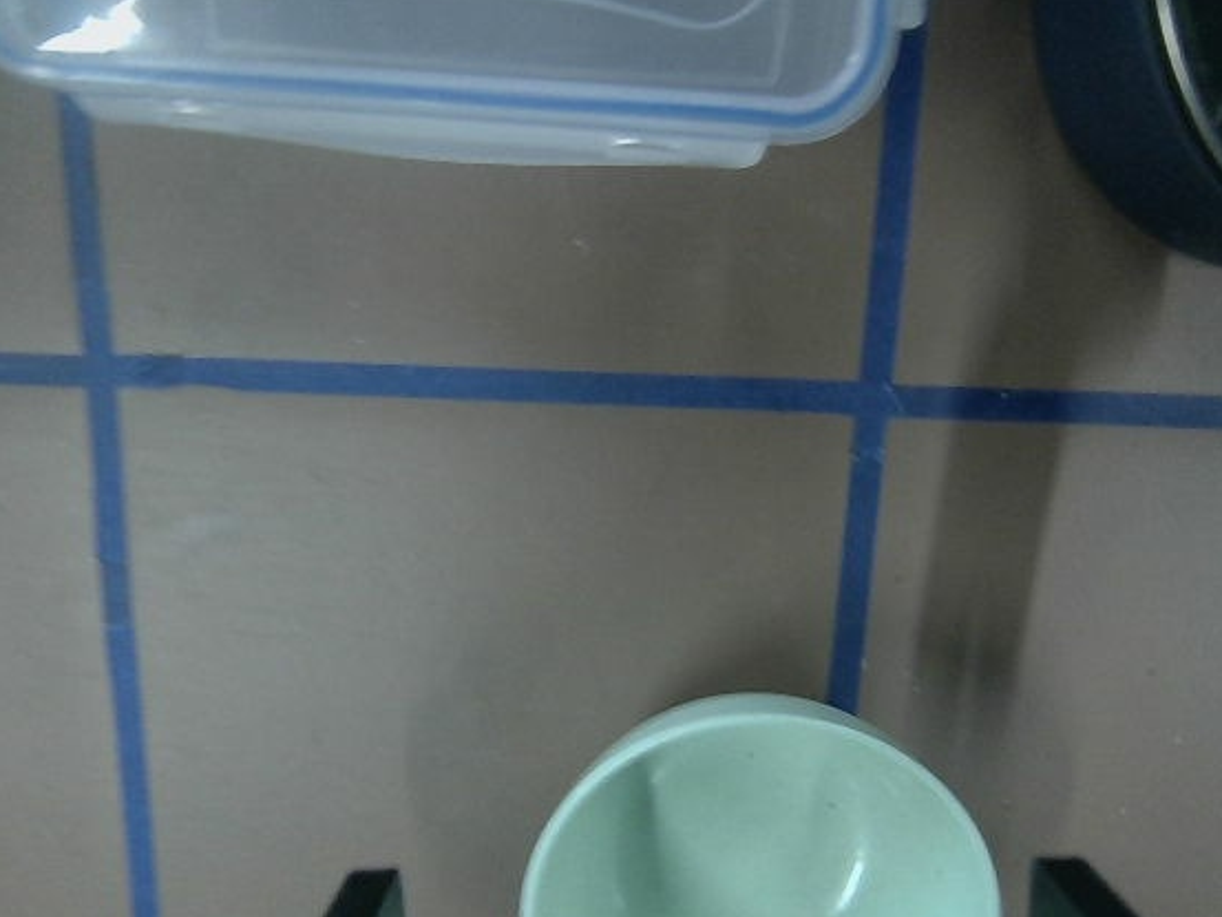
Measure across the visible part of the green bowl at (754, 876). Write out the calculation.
Actual size: about 12.7 cm
Edge pixels: (529, 870), (993, 870)
Size in the image = 993 - 529 = 464 px
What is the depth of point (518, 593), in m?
0.327
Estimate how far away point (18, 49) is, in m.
0.221
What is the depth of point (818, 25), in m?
0.214
